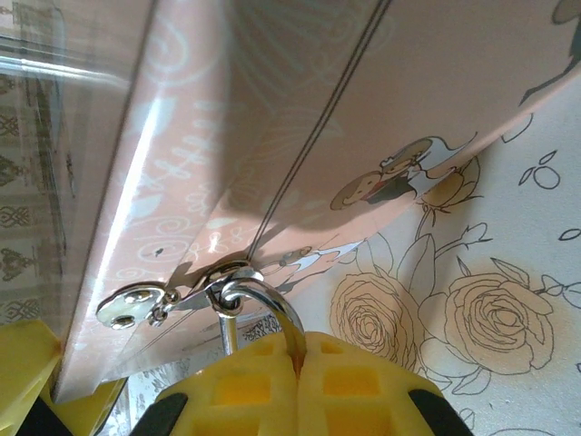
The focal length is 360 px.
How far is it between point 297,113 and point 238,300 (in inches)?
2.21

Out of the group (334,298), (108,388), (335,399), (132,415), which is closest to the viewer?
(335,399)

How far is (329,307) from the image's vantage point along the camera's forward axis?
0.14 meters

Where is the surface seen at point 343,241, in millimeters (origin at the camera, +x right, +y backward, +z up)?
(16, -113, -7)

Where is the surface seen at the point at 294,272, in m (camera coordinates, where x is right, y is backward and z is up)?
(0.000, -0.121, -0.019)

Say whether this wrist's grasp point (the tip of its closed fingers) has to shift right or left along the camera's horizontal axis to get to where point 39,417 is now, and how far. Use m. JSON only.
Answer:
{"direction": "left", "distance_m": 0.131}

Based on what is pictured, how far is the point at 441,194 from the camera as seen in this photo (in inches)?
3.93

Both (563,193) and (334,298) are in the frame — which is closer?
(563,193)

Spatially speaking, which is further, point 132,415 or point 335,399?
point 132,415

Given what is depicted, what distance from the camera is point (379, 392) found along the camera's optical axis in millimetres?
65

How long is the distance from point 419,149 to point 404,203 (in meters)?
0.03

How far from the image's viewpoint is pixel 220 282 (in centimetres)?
8.9

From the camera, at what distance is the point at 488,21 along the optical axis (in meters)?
0.05

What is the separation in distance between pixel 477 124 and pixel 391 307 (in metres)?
0.06

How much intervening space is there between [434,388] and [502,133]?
6.2cm

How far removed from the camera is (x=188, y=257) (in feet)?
0.26

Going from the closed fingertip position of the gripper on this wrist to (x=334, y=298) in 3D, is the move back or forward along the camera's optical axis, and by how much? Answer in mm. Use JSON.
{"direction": "forward", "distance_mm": 42}

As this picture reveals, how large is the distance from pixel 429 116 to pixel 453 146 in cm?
1.9

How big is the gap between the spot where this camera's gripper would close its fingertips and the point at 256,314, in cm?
6.8

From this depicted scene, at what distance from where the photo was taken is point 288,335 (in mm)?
82

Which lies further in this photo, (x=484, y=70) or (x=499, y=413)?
(x=499, y=413)

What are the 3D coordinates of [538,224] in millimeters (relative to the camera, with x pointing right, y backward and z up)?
(57, -82, -2)

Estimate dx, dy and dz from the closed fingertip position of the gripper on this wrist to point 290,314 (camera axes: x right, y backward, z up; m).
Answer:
(-0.002, 0.011, 0.013)

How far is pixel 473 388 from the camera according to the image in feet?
0.32

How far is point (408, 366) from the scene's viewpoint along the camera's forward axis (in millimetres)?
111

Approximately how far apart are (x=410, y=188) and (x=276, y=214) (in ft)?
0.13

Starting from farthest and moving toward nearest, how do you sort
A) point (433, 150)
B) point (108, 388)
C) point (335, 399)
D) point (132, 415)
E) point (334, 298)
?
point (132, 415) → point (108, 388) → point (334, 298) → point (433, 150) → point (335, 399)
